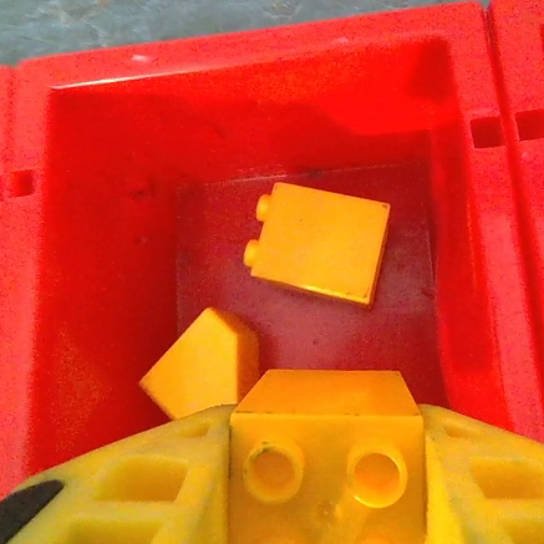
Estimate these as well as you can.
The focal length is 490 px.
Which side edge of the image does the small square yellow lego at (320, 242) manage to be nearer to than the yellow brick at (209, 366), right or left?
right

Viewed from the camera, which direction does the small square yellow lego at (320, 242) move if it trades places with the yellow brick at (209, 366): right or left?
left

